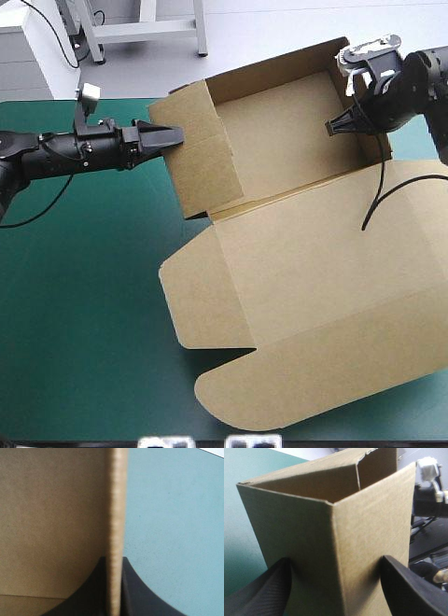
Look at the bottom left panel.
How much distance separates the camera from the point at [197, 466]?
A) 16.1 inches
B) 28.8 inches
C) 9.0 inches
A)

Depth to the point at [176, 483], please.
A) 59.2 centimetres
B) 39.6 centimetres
B)

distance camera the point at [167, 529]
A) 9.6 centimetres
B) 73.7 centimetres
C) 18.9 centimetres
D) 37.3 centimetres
D)

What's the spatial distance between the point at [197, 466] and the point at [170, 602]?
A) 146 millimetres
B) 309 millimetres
B)

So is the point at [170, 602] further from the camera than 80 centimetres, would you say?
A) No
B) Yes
A)

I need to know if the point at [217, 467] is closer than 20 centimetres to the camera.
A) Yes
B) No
B)

